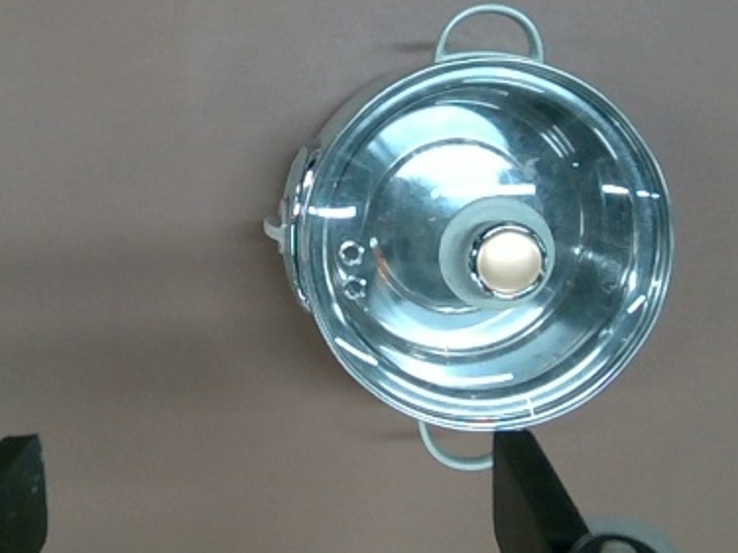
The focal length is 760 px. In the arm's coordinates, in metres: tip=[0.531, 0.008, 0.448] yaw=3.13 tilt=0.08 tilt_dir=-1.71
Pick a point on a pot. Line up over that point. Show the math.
Pot: pixel (475, 235)
Going straight down, the gripper lands at: (293, 242)
Gap right in the image ≈ 0.106 m
Gap up in the image ≈ 0.010 m
Image right, in the arm's axes = (cos(yaw), sin(yaw)) = (cos(3.13), sin(3.13)) = (-1.000, 0.012)
Image up, in the arm's axes = (-sin(yaw), cos(yaw)) = (-0.012, -1.000)
Move = gap right * image right + gap up * image up = 0.106 * (-1.000, 0.012) + 0.010 * (-0.012, -1.000) = (-0.106, -0.009) m
Goal = tip + move = (0.531, 0.008) + (-0.106, -0.009) = (0.425, -0.001) m
Length of the move = sqrt((-0.106)^2 + (-0.009)^2) = 0.106 m
Lined up before the move (within 0.02 m)? 0.106 >= 0.02, so no
